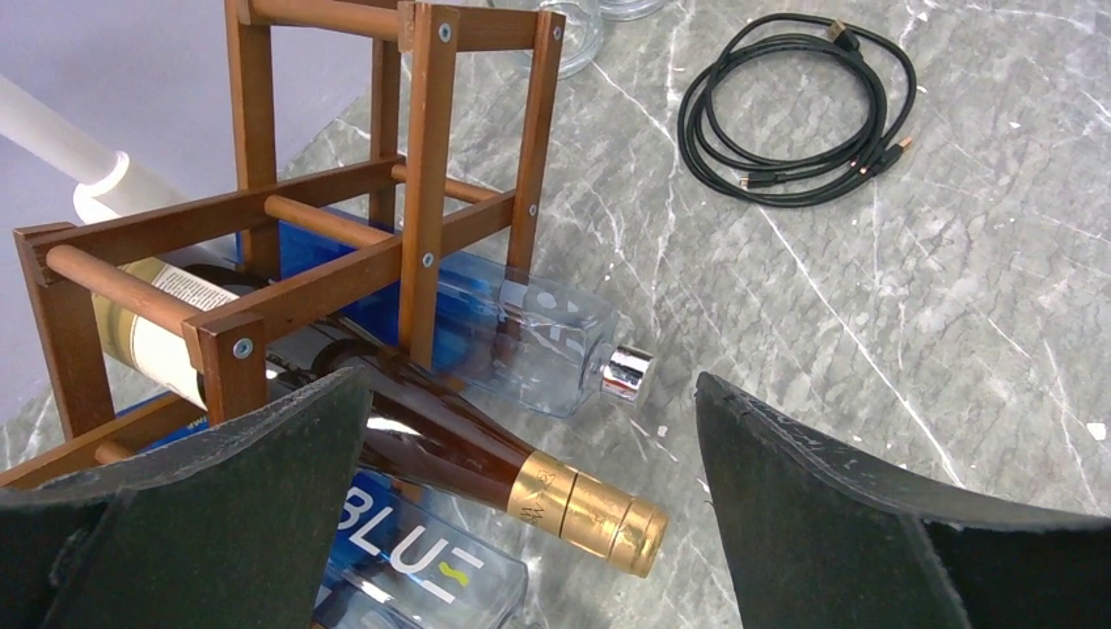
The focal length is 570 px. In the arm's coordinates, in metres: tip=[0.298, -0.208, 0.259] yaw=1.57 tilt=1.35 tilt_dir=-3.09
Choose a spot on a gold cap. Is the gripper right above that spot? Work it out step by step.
Gold cap: pixel (611, 523)
Where the gripper would land: (634, 508)
Error right in the picture ~ 0.006 m, after correcting for the viewing angle (in raw pixels, the point is left of the landing spot)
Error up in the picture ~ -0.024 m
Picture right, in the arm's axes = (cos(yaw), sin(yaw)) = (cos(1.57), sin(1.57)) = (0.001, 1.000)
Picture up, in the arm's axes = (-sin(yaw), cos(yaw)) = (-1.000, 0.001)
Move = error right * picture right + error up * picture up = 0.006 * (0.001, 1.000) + (-0.024) * (-1.000, 0.001) = (0.024, 0.006) m
Target = tip + move = (0.298, -0.208) + (0.024, 0.006) = (0.322, -0.202) m
Length of the move = sqrt(0.024**2 + 0.006**2) = 0.025 m
Lined up (within 0.02 m)? 0.025 >= 0.02, so no
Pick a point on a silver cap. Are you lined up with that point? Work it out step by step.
Silver cap: pixel (626, 372)
Where the gripper would land: (634, 508)
Error right in the picture ~ 0.009 m
Error up in the picture ~ 0.060 m
Picture right, in the arm's axes = (cos(yaw), sin(yaw)) = (cos(1.57), sin(1.57)) = (0.001, 1.000)
Picture up, in the arm's axes = (-sin(yaw), cos(yaw)) = (-1.000, 0.001)
Move = error right * picture right + error up * picture up = 0.009 * (0.001, 1.000) + 0.060 * (-1.000, 0.001) = (-0.060, 0.009) m
Target = tip + move = (0.298, -0.208) + (-0.060, 0.009) = (0.238, -0.199) m
Length of the move = sqrt((-0.060)**2 + 0.009**2) = 0.061 m
Lined up (within 0.02 m)? 0.061 >= 0.02, so no
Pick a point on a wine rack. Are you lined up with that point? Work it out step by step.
Wine rack: pixel (71, 256)
Where the gripper would land: (634, 508)
Error right in the picture ~ -0.202 m
Error up in the picture ~ 0.074 m
Picture right, in the arm's axes = (cos(yaw), sin(yaw)) = (cos(1.57), sin(1.57)) = (0.001, 1.000)
Picture up, in the arm's axes = (-sin(yaw), cos(yaw)) = (-1.000, 0.001)
Move = error right * picture right + error up * picture up = -0.202 * (0.001, 1.000) + 0.074 * (-1.000, 0.001) = (-0.074, -0.202) m
Target = tip + move = (0.298, -0.208) + (-0.074, -0.202) = (0.224, -0.410) m
Length of the move = sqrt((-0.074)**2 + (-0.202)**2) = 0.215 m
Lined up (within 0.02 m)? 0.215 >= 0.02, so no
